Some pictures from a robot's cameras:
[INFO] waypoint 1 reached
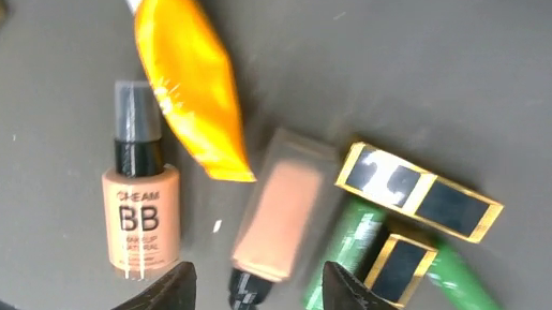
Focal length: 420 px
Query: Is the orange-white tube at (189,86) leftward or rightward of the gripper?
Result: left
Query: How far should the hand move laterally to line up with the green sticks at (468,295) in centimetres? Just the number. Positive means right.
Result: 11.0
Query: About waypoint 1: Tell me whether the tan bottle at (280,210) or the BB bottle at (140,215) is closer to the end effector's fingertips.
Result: tan bottle
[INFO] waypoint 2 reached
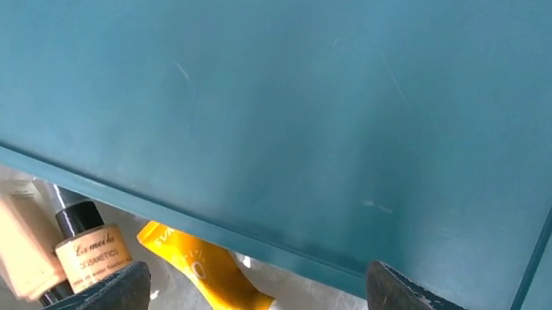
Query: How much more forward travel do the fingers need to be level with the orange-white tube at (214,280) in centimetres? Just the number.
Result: 3.6
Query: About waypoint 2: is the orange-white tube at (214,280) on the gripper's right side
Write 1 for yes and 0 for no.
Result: 0
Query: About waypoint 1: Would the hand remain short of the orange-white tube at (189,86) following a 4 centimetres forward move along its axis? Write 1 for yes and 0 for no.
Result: 1
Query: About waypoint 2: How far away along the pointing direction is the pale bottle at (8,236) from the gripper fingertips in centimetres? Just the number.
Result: 6.4
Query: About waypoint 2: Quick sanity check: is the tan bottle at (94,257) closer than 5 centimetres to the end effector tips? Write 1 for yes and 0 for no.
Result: 0
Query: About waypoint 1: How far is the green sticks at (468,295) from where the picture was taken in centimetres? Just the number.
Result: 22.1
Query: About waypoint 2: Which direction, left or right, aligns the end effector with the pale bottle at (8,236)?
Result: left
